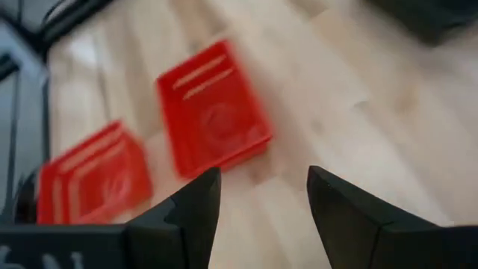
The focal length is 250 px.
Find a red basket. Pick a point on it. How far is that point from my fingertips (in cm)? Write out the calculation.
Where the fingertips would meet: at (263, 178), depth ≈ 10.9 cm
Red basket: at (214, 119), depth ≈ 34.1 cm
Ahead = object depth - fingertip depth = 34.1 - 10.9 = 23.2 cm
Right of the fingertips ≈ -4.6 cm
Down from the fingertips ≈ -4.3 cm
Total distance = √(ahead² + right² + down²) = √(23.2² + (-4.6)² + (-4.3)²) = 24.0 cm
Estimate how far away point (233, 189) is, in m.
0.301
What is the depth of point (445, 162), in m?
0.235
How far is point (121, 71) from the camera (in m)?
0.460
